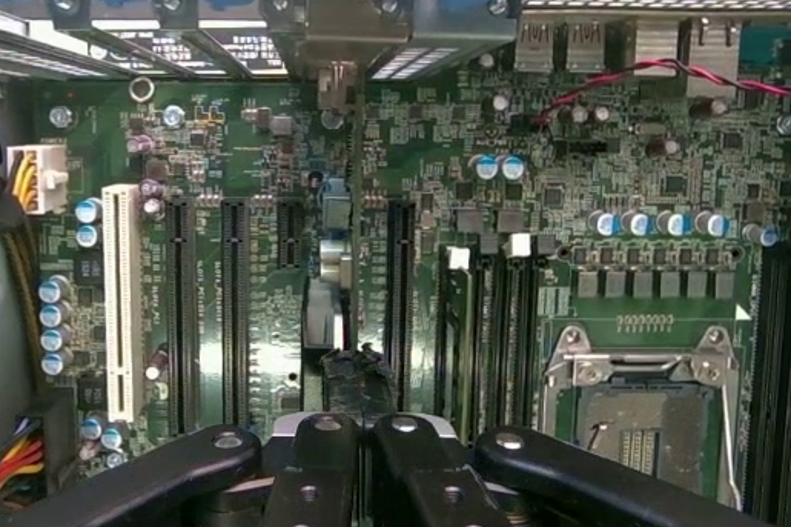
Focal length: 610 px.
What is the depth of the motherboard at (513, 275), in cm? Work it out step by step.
True size: about 28.0 cm
Edge pixels: (42, 252), (781, 289)
Size in pixels = sqrt((781 - 42)^2 + (289 - 252)^2) = 740 px
Distance = focal length * true size / size in pixels = 610 * 28.0 / 740 = 23.1 cm
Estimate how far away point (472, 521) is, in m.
0.077
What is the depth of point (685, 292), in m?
0.225
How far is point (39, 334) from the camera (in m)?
0.228
